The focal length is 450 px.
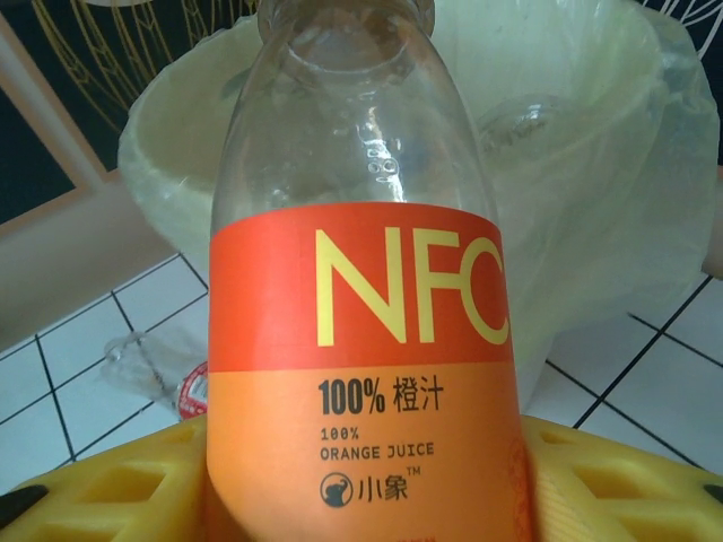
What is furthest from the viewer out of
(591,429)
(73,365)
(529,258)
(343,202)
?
(73,365)

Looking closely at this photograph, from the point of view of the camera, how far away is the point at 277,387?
0.203ft

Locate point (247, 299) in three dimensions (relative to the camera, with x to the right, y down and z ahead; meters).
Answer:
(-0.017, 0.004, 0.067)

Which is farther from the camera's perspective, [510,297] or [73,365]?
[73,365]

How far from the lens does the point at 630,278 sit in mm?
163

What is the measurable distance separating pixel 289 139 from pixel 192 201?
0.107 metres

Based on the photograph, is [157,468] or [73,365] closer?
[157,468]

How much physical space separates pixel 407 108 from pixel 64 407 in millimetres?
543

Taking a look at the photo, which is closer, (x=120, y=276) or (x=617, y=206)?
(x=617, y=206)

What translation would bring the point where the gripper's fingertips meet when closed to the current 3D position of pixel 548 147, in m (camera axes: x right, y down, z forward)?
(0.059, -0.077, 0.053)

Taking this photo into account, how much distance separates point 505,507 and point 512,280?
0.096m

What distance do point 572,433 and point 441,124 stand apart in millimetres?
60

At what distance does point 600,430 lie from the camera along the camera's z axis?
1.217 ft

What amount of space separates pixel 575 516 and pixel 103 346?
575mm

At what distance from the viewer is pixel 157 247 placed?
65.3cm

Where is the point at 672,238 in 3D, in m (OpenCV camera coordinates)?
(0.118, -0.014, 0.167)

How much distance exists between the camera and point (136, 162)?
0.626 feet

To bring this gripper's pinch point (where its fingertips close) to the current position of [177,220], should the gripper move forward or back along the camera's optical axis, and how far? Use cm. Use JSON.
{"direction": "forward", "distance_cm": 8.5}

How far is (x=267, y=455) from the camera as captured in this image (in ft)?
0.199

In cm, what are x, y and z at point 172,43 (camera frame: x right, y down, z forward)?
(-24.2, -29.8, 56.6)

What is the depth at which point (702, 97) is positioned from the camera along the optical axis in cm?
17.8

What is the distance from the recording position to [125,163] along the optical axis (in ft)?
0.646

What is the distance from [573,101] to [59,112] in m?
0.557

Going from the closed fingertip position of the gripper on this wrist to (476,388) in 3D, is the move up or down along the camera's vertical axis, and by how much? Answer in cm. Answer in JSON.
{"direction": "up", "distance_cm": 1.8}

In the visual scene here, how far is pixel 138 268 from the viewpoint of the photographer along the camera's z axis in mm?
628

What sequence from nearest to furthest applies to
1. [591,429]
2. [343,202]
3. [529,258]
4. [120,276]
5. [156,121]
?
[343,202] → [529,258] → [156,121] → [591,429] → [120,276]

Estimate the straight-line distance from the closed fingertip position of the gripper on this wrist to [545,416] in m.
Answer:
0.344
